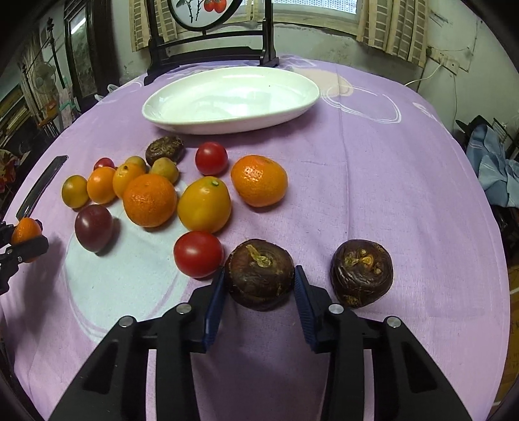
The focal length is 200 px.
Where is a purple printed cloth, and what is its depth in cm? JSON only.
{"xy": [373, 167], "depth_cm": 17.8}
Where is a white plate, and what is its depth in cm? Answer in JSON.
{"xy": [227, 100], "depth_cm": 26.0}
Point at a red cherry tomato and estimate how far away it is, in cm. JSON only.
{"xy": [197, 252], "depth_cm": 10.9}
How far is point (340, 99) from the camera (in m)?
0.264
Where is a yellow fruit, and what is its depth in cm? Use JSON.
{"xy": [204, 205], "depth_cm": 11.9}
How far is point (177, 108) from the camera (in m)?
0.251
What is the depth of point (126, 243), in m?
0.137
